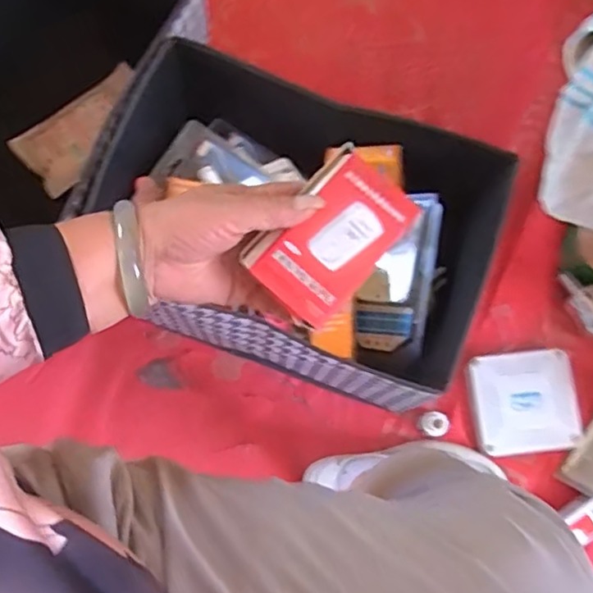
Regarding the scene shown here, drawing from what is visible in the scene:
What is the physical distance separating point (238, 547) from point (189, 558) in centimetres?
2.7

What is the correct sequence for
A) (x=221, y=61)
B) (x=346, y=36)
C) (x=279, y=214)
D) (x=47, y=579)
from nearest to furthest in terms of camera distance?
(x=47, y=579)
(x=279, y=214)
(x=221, y=61)
(x=346, y=36)

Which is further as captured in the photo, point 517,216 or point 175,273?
point 517,216

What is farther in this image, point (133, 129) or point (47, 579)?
point (133, 129)

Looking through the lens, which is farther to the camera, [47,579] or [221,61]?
[221,61]

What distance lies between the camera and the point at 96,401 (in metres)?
0.772

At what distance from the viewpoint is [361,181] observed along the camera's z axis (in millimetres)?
406

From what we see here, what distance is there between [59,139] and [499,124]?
2.060 feet

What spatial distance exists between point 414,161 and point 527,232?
218 mm

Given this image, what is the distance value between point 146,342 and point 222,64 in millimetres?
352

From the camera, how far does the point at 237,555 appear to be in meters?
0.332

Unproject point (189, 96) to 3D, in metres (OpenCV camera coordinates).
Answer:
(-0.131, -0.241, 0.775)

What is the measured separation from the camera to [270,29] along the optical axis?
0.956 meters

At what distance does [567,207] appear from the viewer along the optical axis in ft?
2.168

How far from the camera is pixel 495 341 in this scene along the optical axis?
2.748ft

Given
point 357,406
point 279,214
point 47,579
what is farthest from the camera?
point 357,406

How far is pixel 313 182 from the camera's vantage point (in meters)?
0.408

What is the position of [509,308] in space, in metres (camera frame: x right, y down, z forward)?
(0.278, 0.018, 0.838)

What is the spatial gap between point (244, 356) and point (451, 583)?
521 mm

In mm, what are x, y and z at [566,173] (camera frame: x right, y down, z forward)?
(265, -119, 647)

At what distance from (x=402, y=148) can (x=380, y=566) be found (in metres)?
0.531

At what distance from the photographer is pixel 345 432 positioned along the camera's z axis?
2.578 ft

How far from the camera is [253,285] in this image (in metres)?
0.424
